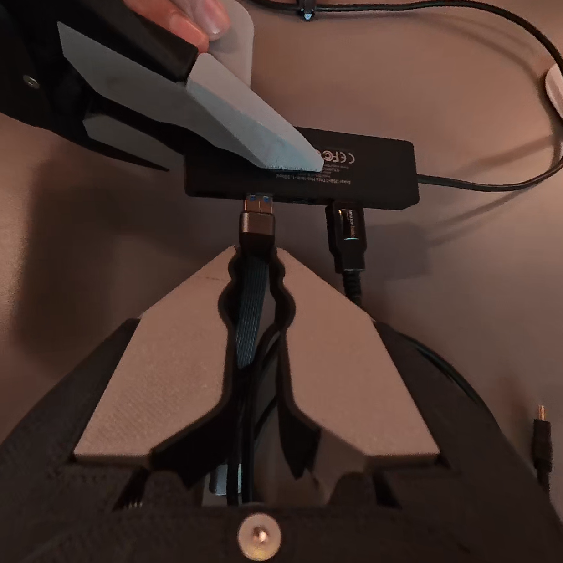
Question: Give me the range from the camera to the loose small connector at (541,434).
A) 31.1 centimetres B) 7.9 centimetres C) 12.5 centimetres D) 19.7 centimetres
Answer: D

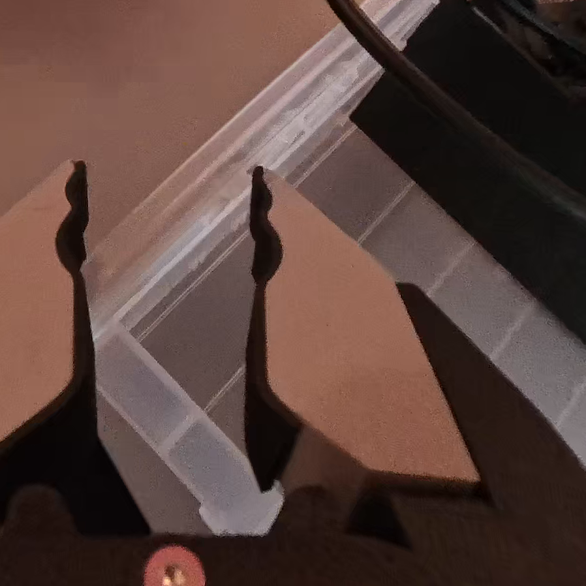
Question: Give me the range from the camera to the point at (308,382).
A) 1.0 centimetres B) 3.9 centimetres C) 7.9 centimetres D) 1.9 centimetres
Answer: C

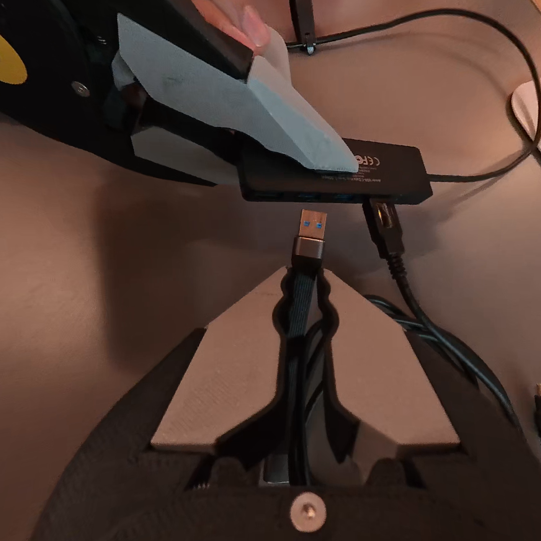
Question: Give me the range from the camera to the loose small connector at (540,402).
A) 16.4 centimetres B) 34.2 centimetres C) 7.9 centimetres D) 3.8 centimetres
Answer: A

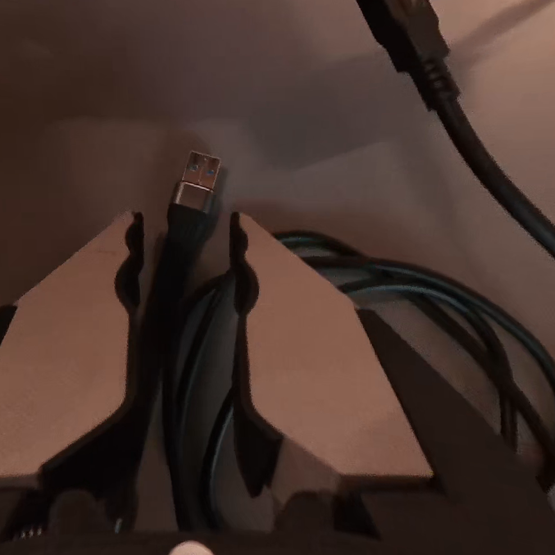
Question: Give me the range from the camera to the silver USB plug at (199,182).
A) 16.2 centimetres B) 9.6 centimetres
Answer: A

